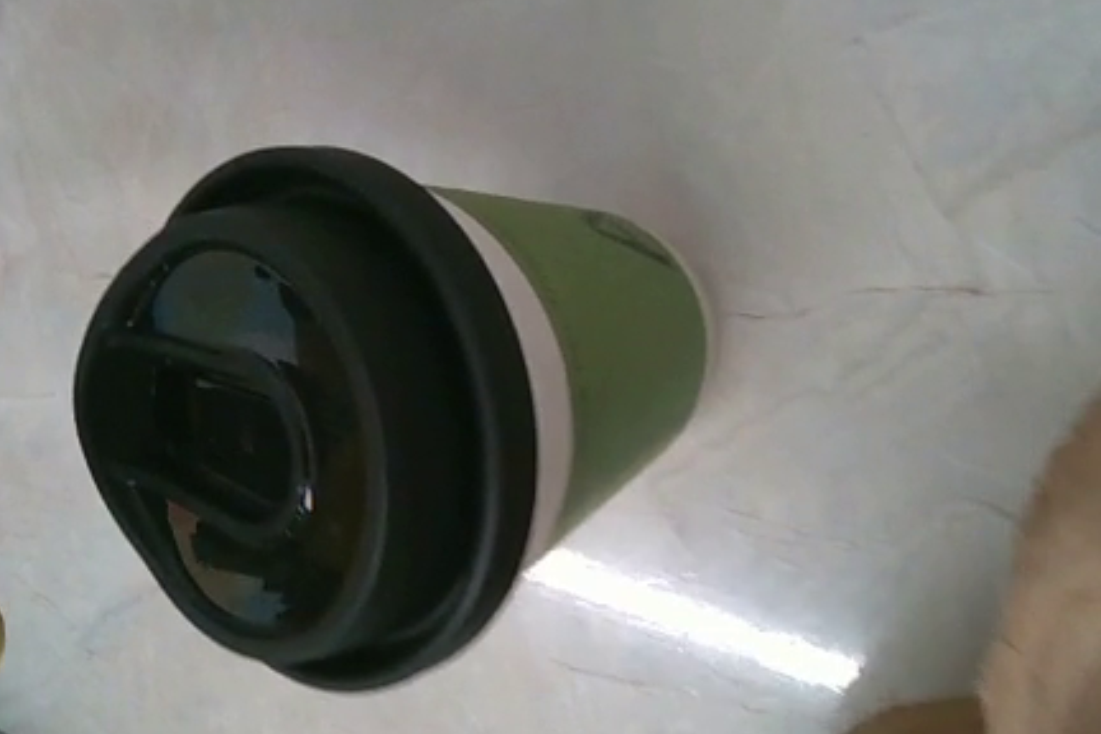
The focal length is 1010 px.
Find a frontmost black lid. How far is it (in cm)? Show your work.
Pixel: (281, 421)
Edges: (163, 232), (444, 654)
Apparent size = sqrt((444 - 163)^2 + (654 - 232)^2) = 507 px
Actual size ≈ 7.7 cm
Depth = focal length * actual size / apparent size = 1010 * 7.7 / 507 = 15.3 cm
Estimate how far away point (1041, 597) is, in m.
0.119
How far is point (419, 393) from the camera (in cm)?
13.6
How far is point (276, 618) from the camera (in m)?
0.156
